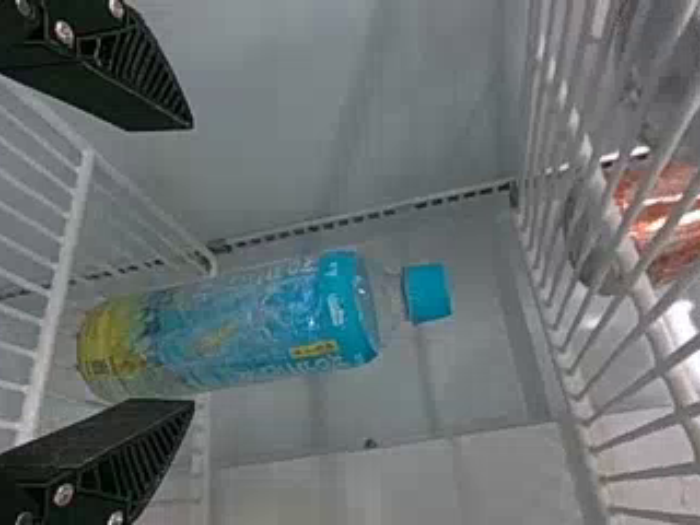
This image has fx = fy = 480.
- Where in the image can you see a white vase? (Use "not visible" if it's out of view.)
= not visible
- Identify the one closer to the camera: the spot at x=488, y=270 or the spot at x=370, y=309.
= spot at x=370, y=309
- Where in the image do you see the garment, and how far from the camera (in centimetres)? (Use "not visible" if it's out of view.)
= not visible
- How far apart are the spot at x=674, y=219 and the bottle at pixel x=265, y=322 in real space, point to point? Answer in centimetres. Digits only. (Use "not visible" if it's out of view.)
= 17.8
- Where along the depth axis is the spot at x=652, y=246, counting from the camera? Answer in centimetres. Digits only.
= 15.8
